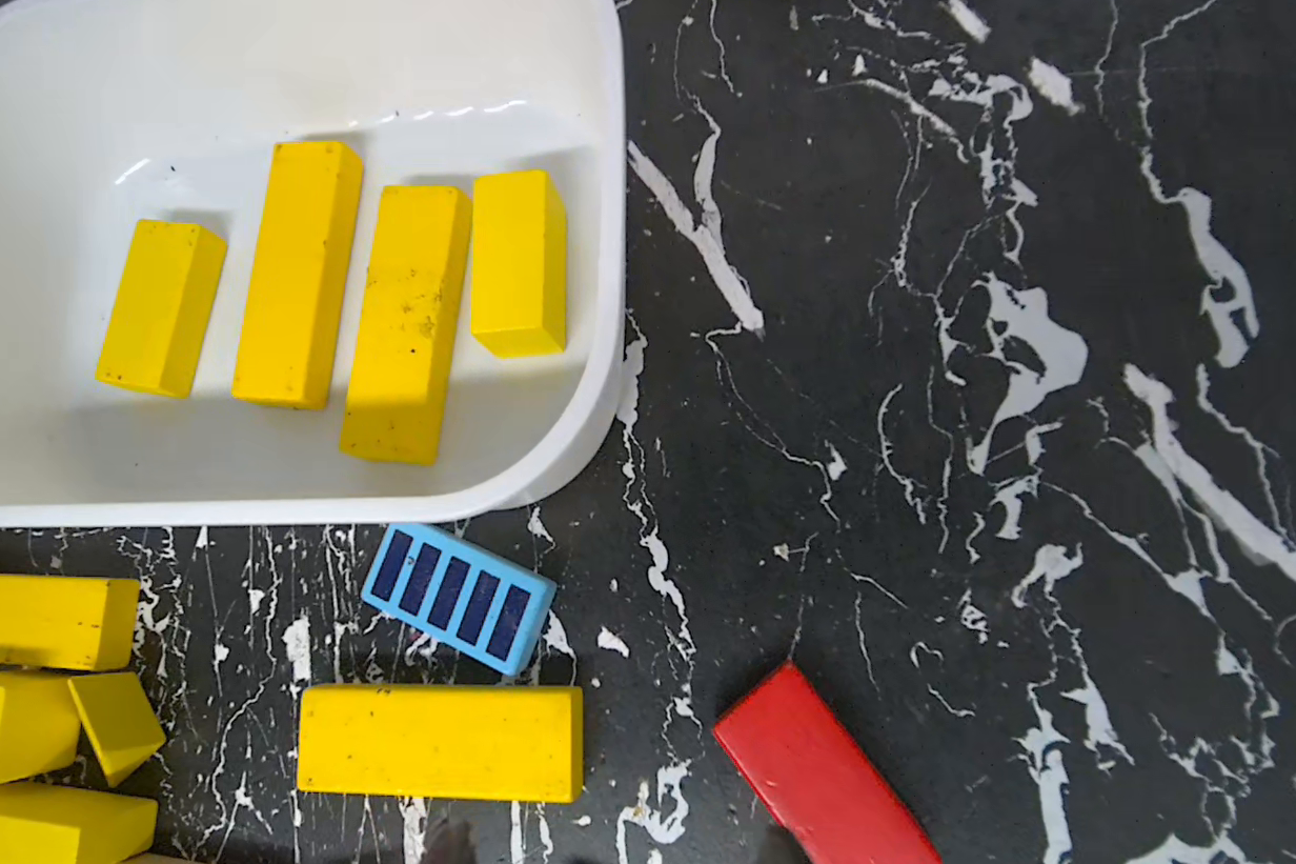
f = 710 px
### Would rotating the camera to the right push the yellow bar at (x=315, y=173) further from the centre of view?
yes

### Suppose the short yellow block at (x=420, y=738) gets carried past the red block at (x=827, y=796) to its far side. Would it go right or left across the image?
right

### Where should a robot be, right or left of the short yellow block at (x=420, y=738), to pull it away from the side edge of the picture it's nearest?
right

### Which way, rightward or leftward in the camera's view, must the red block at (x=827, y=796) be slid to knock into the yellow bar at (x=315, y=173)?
leftward

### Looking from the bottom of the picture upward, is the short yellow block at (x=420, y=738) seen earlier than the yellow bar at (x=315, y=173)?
yes

